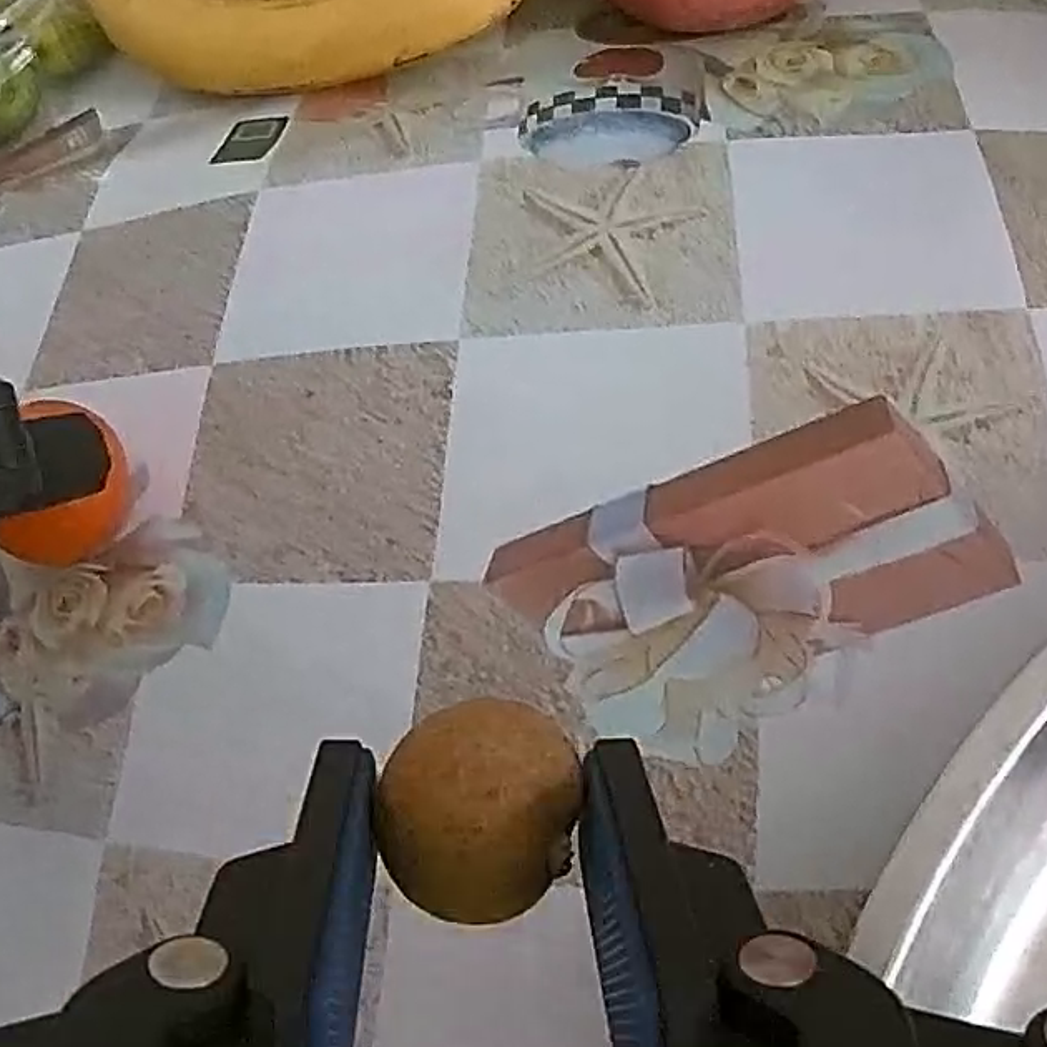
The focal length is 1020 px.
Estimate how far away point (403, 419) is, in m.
0.235
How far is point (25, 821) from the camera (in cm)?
21.1
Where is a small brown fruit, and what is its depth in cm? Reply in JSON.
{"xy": [484, 780], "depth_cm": 11.0}
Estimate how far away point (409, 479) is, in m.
0.227
